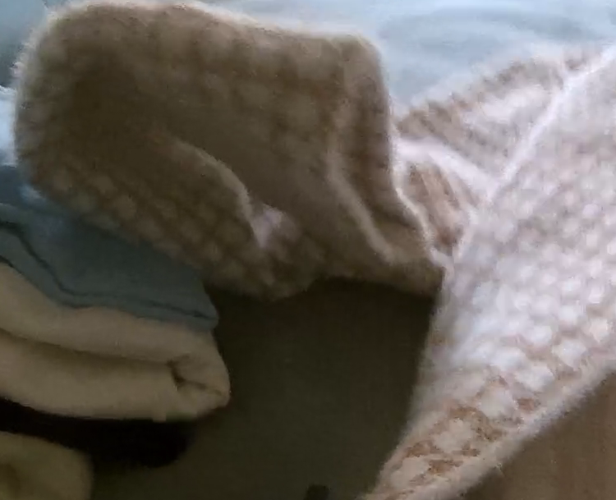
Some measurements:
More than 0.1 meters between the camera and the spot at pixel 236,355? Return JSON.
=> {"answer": true}
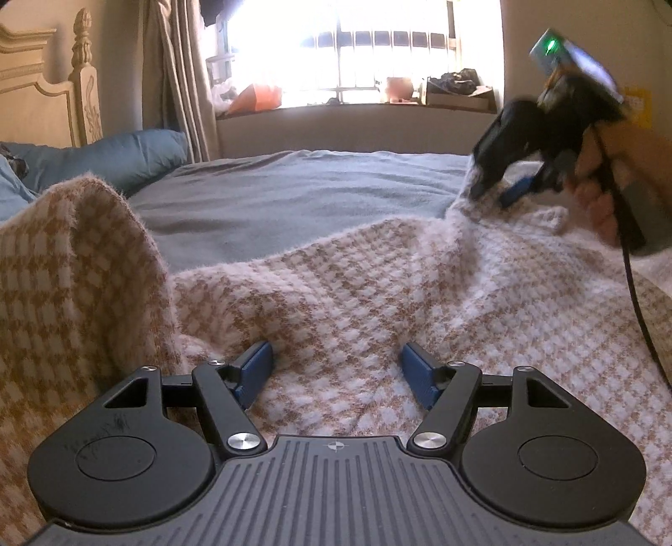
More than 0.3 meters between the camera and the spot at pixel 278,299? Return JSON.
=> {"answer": false}
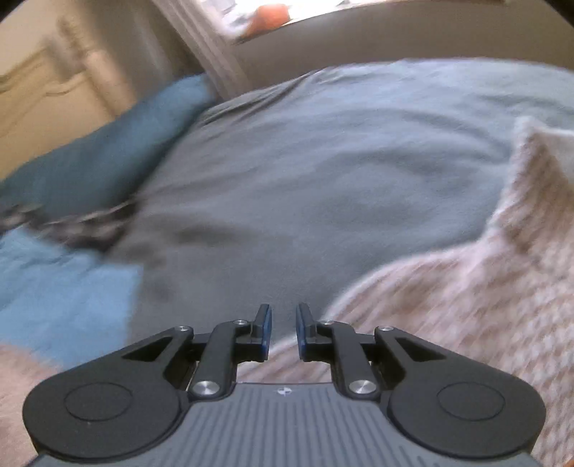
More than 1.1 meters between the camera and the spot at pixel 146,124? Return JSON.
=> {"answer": false}
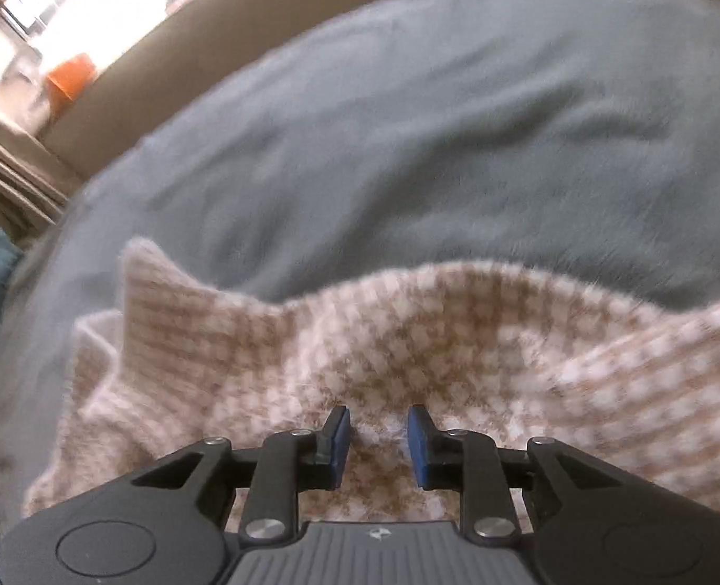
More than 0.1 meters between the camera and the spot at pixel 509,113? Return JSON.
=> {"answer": true}
